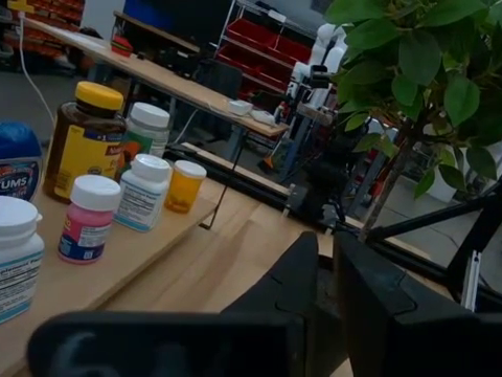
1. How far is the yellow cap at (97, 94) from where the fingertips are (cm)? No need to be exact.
37 cm
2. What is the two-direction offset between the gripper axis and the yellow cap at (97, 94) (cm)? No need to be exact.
left: 23 cm, up: 3 cm
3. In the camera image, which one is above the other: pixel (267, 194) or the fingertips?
pixel (267, 194)
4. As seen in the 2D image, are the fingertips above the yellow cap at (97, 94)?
no
